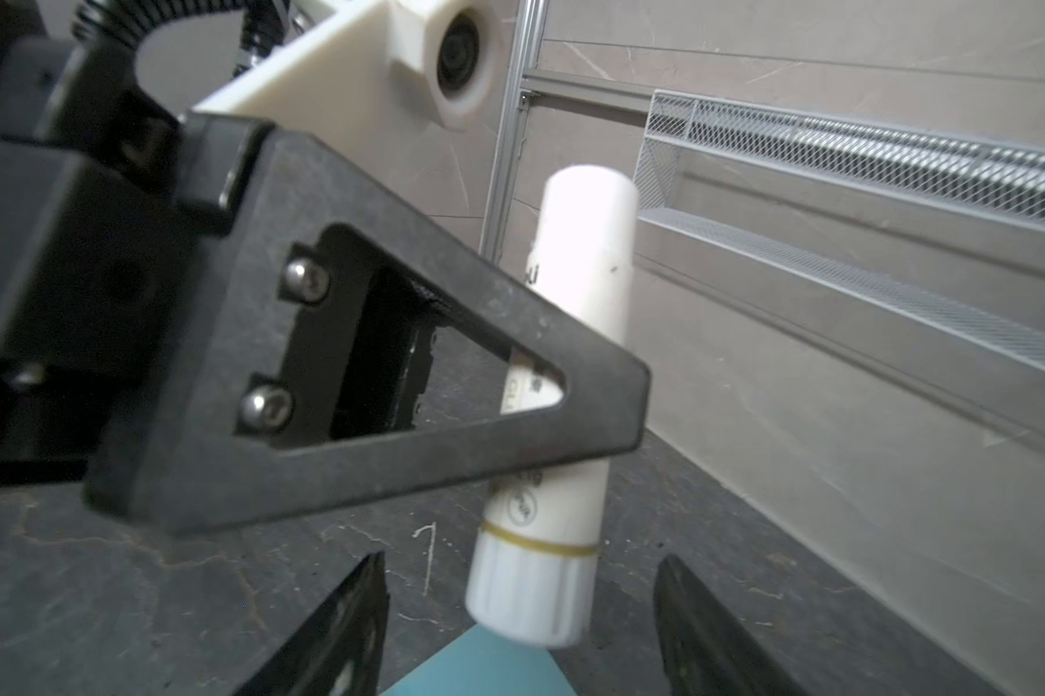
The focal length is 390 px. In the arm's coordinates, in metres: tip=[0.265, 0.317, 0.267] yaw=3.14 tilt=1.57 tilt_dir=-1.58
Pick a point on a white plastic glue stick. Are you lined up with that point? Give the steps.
White plastic glue stick: pixel (530, 586)
Where the gripper would land if lowered straight down: (519, 571)
Gap right in the image ≈ -0.002 m
Gap up in the image ≈ -0.016 m
Image right, in the arm's axes = (cos(yaw), sin(yaw)) = (cos(3.14), sin(3.14)) = (-1.000, 0.002)
Image up, in the arm's axes = (-sin(yaw), cos(yaw)) = (-0.002, -1.000)
Move = gap right × image right + gap up × image up = -0.002 × (-1.000, 0.002) + (-0.016) × (-0.002, -1.000) = (0.002, 0.016) m
Goal = tip + move = (0.265, 0.317) + (0.002, 0.016) = (0.267, 0.333) m
Distance to move = √(0.002² + 0.016²) = 0.016 m
Lined up (within 0.02 m)? 0.016 < 0.02, so yes
